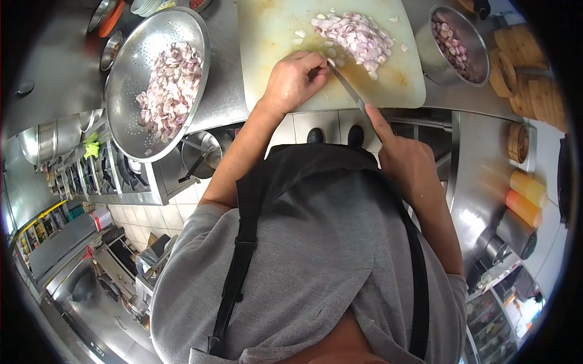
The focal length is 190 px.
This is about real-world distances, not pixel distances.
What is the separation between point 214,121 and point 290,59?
0.241m

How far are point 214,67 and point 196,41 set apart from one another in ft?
0.293

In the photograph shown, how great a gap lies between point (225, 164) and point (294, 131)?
39.18 inches

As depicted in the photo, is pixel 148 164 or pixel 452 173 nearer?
pixel 452 173

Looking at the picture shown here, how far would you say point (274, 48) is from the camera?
0.313 m

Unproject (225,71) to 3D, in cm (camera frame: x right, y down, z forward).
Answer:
(-14.8, -25.9, 37.0)

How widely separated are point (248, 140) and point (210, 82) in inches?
9.17

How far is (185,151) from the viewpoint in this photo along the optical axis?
32.44 inches

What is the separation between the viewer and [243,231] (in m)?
0.184

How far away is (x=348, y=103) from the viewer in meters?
0.332

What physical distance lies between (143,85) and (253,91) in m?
0.360

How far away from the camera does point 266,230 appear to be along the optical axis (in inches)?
7.56

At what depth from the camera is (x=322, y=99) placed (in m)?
0.338

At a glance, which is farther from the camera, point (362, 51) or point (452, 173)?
point (452, 173)

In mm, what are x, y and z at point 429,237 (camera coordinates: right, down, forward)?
(209, 83, 208)

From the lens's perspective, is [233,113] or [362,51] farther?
[233,113]

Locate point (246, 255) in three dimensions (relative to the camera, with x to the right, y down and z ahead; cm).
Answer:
(-3.9, 7.2, 16.7)

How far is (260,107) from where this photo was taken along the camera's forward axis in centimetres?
31.2

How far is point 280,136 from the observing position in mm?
1203

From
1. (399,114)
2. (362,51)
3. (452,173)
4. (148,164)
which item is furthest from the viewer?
(399,114)

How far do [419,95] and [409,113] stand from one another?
2.606 ft

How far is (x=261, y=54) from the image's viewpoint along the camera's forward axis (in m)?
0.319

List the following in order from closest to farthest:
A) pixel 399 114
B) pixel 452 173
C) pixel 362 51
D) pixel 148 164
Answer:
pixel 362 51
pixel 452 173
pixel 148 164
pixel 399 114
